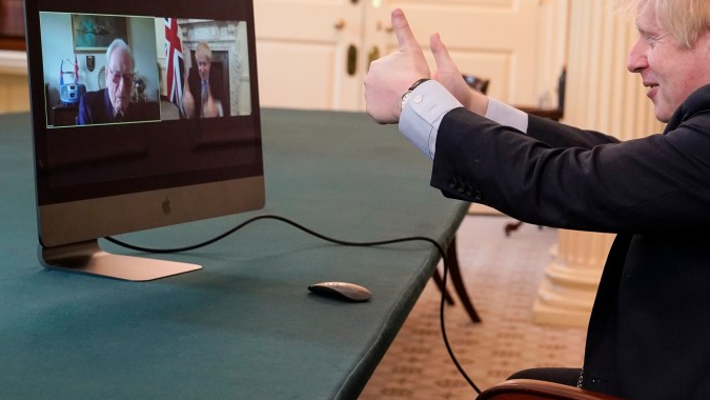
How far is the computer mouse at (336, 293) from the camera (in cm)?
161.8
